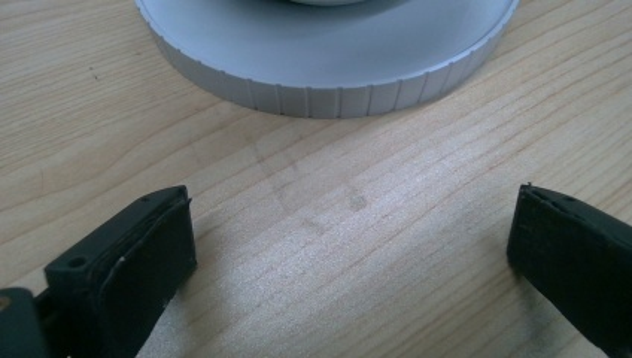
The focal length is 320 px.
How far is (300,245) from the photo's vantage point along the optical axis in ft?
0.343

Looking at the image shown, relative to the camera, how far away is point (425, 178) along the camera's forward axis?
0.114 meters

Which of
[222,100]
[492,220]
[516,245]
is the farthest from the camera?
[222,100]

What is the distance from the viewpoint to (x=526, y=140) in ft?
0.395

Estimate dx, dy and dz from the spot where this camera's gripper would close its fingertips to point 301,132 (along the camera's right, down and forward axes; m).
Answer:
(-0.015, -0.025, 0.010)

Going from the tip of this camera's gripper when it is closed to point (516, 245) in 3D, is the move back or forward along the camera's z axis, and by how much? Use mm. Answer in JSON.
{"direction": "back", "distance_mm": 27}

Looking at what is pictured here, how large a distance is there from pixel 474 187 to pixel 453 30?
2.39 inches

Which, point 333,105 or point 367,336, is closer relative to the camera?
point 367,336

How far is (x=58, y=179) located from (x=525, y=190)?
150mm

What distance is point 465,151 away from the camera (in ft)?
0.389

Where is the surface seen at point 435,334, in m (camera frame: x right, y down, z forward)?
(0.035, 0.045, 0.093)

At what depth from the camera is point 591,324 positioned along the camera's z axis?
68mm

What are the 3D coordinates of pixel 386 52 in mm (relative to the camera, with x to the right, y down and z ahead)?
(26, -47, 119)

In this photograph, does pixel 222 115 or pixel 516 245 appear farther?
pixel 222 115

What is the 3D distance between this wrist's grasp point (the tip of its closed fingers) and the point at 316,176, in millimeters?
13

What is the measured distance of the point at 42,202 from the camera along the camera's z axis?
0.112m

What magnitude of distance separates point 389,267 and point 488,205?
1.62 inches

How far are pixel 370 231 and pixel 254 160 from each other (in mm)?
49

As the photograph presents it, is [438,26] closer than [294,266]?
No

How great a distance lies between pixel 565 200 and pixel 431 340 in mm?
52

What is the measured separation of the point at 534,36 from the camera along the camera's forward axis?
0.142 m

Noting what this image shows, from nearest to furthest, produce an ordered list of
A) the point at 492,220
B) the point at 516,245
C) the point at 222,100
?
the point at 516,245, the point at 492,220, the point at 222,100

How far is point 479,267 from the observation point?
3.98 inches

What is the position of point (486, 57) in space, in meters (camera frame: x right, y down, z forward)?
(0.068, -0.049, 0.129)

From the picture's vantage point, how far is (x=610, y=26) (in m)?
0.143

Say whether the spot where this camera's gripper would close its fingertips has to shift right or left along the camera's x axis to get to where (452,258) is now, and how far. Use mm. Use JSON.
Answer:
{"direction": "right", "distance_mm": 34}

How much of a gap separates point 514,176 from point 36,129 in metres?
0.181
